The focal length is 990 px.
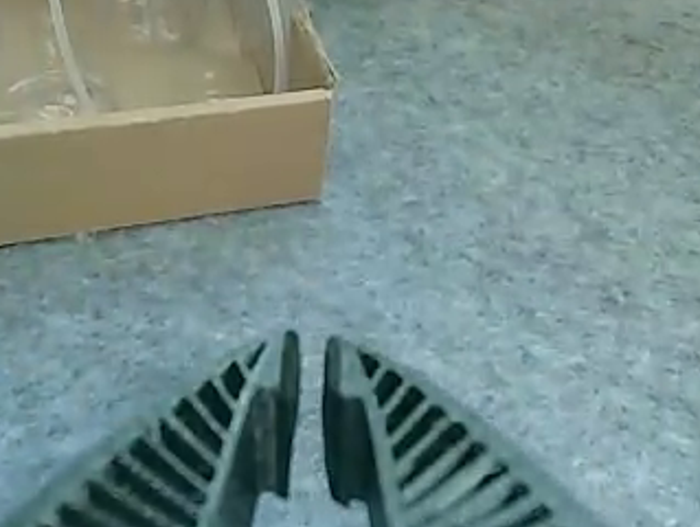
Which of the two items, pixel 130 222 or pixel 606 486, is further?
pixel 130 222

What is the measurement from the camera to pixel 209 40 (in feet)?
1.199

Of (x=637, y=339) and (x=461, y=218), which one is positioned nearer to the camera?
(x=637, y=339)

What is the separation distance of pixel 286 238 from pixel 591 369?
9.5 cm

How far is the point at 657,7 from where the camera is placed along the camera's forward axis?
42.1cm

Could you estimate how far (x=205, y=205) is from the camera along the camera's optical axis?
28.7 cm

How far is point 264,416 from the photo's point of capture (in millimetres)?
119

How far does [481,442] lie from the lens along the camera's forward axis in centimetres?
10.7

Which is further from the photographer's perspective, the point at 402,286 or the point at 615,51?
the point at 615,51

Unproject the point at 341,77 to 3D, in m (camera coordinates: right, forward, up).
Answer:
(-0.003, 0.361, 0.068)

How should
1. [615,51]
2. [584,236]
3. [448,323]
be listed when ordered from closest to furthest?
[448,323] < [584,236] < [615,51]

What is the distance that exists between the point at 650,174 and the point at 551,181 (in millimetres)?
37

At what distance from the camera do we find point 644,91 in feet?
1.224

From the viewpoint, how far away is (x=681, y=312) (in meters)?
0.291

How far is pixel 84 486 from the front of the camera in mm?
100

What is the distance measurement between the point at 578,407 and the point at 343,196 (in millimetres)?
99

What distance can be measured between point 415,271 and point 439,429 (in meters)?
0.184

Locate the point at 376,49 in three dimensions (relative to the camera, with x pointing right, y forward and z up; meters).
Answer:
(0.010, 0.377, 0.083)

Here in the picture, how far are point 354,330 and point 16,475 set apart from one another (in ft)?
0.299

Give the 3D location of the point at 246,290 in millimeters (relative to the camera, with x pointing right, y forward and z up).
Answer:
(-29, 279, -8)

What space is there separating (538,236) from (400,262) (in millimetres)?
47

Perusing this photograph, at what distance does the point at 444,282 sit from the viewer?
0.950 ft

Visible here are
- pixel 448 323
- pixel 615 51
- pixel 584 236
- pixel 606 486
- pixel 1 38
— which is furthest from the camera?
pixel 615 51
